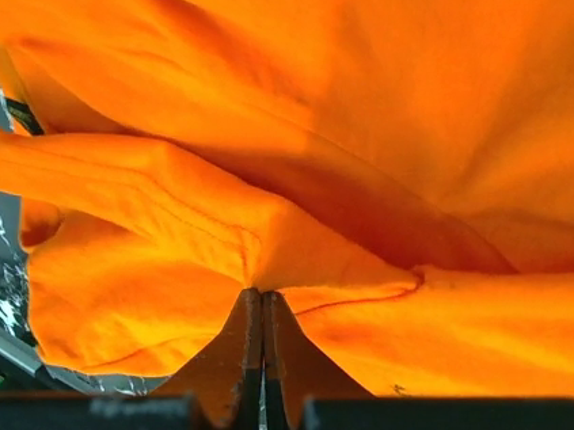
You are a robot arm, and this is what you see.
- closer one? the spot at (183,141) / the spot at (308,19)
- the spot at (308,19)
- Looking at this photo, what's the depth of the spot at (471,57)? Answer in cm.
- approx. 13cm
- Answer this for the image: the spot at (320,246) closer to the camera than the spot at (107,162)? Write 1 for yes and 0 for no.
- 1
